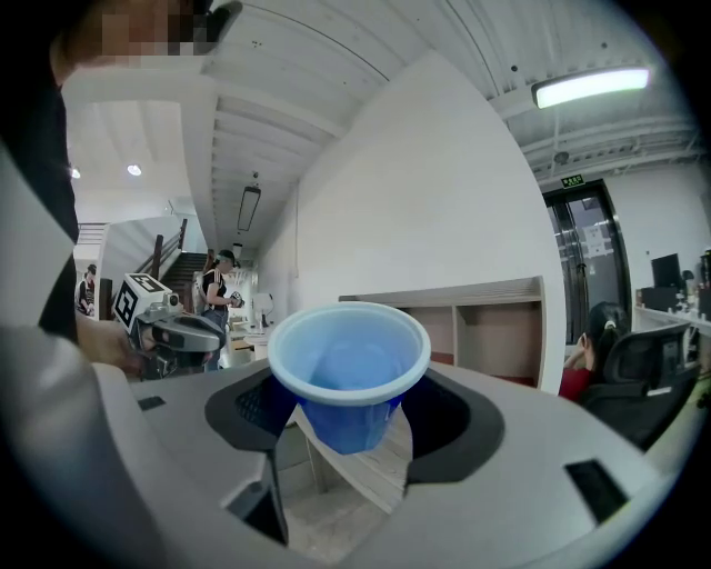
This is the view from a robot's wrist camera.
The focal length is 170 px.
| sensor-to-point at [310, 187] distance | 172 cm |
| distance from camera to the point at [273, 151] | 149 cm |
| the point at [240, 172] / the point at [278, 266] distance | 147 cm |
